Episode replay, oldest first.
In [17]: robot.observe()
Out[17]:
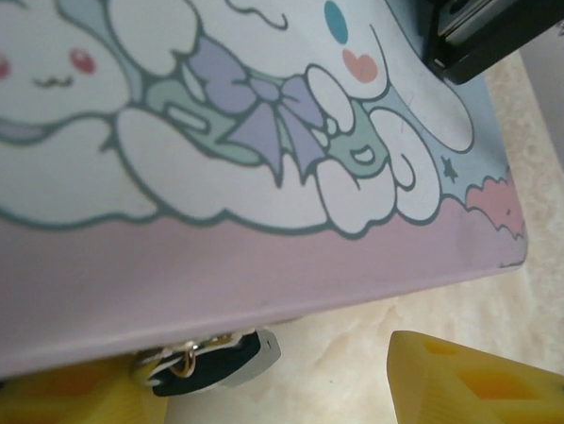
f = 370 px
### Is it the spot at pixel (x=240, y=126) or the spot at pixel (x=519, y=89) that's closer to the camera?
The spot at pixel (x=240, y=126).

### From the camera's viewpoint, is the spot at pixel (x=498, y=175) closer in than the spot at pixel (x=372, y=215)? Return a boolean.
False

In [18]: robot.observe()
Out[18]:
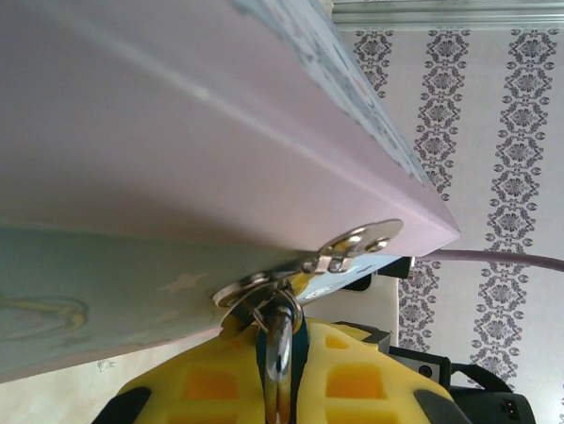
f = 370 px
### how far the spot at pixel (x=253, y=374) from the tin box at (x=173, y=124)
5.1 cm.

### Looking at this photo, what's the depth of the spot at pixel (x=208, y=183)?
4.5 cm.

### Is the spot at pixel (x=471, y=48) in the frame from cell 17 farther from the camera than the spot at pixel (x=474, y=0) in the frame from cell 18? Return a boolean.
False

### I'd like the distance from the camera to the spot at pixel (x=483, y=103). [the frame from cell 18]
64.6 cm.

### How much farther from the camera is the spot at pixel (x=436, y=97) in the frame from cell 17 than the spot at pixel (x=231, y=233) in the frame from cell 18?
2.2 cm.

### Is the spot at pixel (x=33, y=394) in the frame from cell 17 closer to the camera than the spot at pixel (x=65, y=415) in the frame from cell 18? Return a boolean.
True

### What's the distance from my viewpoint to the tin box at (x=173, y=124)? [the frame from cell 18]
3.6 cm.

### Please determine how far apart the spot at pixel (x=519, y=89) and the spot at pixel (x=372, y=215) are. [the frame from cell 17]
49.1 cm.

